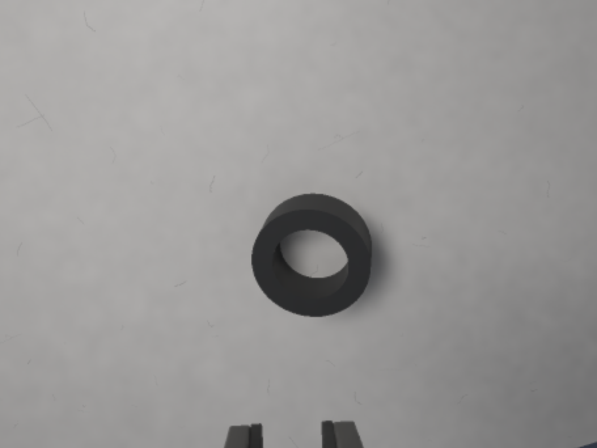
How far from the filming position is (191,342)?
10.97 inches

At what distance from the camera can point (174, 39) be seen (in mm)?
221

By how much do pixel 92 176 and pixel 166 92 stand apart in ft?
0.182

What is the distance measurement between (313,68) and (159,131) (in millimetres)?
72

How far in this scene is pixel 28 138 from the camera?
248 millimetres

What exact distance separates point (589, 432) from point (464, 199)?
0.132 m

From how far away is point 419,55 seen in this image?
8.28 inches

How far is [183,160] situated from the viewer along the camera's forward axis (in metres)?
0.241

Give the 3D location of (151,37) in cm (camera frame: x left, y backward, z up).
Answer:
(6.0, -22.2, 7.6)

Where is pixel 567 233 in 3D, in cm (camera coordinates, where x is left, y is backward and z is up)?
(-10.9, -22.9, -0.4)

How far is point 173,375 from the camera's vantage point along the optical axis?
0.289m

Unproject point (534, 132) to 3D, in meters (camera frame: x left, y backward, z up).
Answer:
(-0.090, -0.215, 0.035)

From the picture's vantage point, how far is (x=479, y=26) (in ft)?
0.668

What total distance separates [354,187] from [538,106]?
76 mm

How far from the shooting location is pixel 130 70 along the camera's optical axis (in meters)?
0.229

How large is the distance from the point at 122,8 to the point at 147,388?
0.191 m

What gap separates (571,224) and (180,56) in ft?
0.564

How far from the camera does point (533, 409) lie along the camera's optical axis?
0.263 meters
